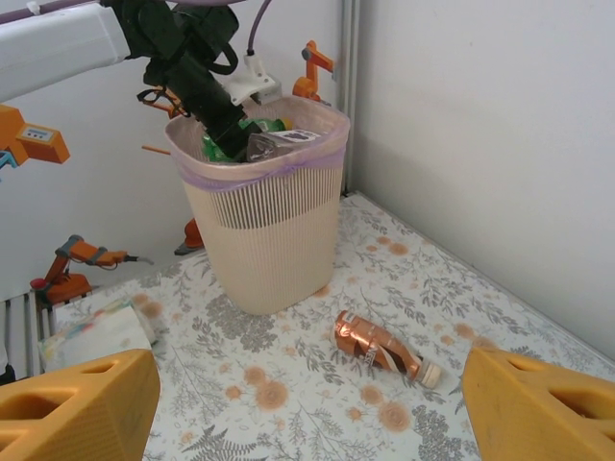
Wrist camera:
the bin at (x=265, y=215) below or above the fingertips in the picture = Above
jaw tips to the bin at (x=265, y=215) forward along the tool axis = 405 millimeters
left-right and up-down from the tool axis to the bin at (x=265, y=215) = Left by 59 millimeters; down by 140 millimeters
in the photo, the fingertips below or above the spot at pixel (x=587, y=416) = Above
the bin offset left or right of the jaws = Left by 59 millimeters
